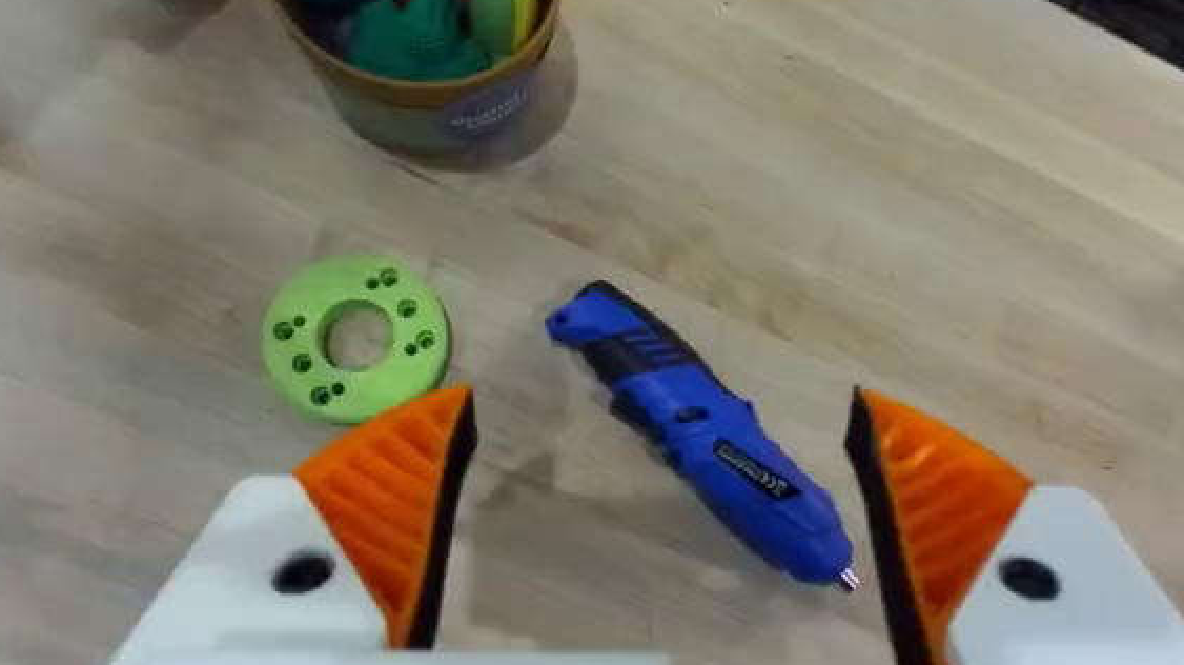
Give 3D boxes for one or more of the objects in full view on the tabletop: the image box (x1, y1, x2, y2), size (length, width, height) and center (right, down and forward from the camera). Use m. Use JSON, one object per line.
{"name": "blue electric screwdriver", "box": [547, 280, 858, 591], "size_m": [0.204, 0.050, 0.045], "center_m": [0.061, 0.058, 0.411]}
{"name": "green plastic ring", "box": [263, 257, 450, 423], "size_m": [0.089, 0.083, 0.017], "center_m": [-0.123, 0.003, 0.419]}

